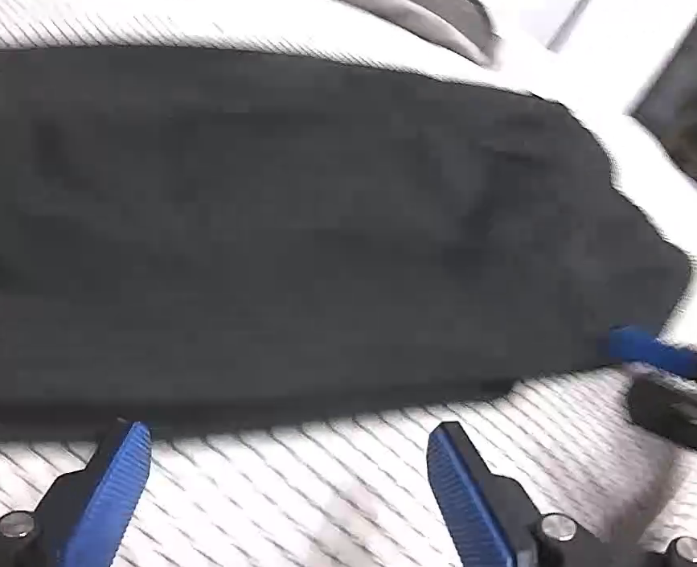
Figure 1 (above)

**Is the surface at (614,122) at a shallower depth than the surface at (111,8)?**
No.

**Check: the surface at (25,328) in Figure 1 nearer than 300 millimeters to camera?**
Yes.

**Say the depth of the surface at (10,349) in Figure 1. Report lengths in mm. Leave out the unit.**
154

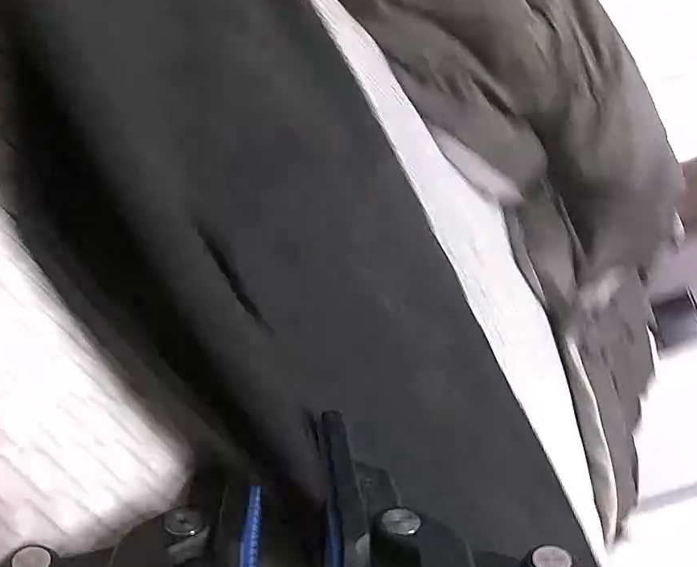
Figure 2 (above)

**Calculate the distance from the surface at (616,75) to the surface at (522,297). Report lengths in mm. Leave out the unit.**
475

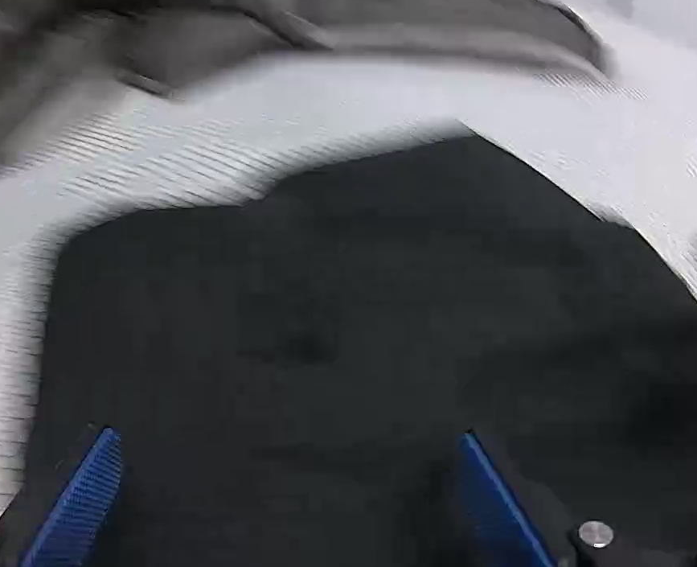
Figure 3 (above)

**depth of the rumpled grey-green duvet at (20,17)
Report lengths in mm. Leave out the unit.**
429

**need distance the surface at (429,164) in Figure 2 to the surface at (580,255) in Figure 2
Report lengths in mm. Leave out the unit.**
393

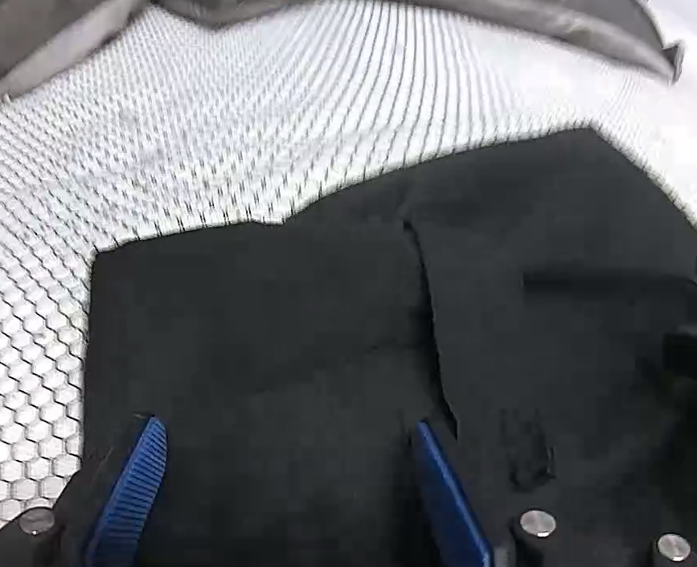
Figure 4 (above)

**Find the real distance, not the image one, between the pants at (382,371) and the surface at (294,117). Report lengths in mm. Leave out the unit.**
258

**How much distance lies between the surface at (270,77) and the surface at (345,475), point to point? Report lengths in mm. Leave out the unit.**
347

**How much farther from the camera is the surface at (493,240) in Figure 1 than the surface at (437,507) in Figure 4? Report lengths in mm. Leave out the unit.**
226

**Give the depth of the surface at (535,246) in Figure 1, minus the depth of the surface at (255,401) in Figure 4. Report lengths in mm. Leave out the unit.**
194

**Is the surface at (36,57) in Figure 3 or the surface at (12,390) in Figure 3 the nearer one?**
surface at (12,390) in Figure 3

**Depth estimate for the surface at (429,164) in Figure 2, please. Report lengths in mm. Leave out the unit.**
523

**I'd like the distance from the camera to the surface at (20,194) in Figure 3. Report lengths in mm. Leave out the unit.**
385

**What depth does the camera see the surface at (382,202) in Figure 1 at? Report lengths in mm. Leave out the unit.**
302

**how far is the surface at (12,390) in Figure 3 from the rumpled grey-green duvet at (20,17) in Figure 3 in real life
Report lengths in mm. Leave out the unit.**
478

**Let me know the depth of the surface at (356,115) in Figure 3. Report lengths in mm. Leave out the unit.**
464

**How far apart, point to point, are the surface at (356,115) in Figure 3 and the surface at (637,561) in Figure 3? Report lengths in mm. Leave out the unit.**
452

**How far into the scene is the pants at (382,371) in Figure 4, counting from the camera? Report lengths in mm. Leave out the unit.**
145

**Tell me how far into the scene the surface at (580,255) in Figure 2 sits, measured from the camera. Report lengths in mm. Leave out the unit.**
764

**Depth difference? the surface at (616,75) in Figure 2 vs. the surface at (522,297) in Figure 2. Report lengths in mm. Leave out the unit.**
99

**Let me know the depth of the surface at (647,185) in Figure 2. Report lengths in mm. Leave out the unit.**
726

